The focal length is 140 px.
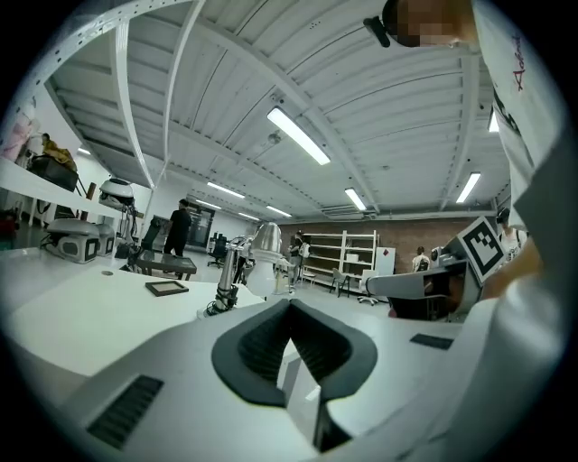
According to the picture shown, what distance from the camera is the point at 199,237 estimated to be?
16.285 feet

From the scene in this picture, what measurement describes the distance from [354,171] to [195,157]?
3760mm

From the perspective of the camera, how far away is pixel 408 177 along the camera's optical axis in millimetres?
2269

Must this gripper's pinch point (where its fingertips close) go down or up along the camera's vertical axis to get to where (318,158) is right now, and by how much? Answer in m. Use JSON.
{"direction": "up", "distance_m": 1.169}

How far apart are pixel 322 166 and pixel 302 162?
0.457 metres

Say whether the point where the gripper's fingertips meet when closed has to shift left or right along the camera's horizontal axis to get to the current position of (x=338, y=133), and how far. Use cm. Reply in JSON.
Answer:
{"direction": "right", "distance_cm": 79.9}

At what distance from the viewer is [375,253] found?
356.9 cm

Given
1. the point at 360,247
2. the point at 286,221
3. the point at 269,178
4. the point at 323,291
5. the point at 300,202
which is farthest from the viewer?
the point at 286,221

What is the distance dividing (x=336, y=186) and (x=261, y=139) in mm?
2221

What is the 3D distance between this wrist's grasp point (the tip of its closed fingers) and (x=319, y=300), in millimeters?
3366

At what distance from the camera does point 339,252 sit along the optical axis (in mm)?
4605

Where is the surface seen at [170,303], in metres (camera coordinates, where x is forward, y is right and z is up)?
(0.345, -0.398, -0.257)

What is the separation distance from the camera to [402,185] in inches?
102.22

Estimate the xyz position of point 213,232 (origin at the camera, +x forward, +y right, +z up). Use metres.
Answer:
(5.129, -2.970, -0.153)

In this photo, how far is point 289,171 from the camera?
318.4 cm

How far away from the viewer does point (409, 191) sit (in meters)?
2.726

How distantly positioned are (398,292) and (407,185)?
3.796 metres

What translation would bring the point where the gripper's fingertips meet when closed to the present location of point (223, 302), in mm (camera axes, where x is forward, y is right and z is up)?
(232, -190, -160)

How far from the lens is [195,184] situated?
4327 mm

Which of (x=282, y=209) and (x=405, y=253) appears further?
(x=282, y=209)

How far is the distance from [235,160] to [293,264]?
282.0 centimetres

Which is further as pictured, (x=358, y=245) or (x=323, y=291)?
(x=358, y=245)

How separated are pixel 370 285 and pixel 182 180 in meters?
5.732

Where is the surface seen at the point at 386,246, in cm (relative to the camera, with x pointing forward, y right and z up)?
(378.5, 321.6, -58.7)

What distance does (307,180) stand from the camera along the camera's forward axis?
11.361 ft

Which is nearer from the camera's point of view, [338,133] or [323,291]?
[338,133]

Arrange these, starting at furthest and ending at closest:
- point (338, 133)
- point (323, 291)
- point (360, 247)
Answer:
point (360, 247)
point (323, 291)
point (338, 133)
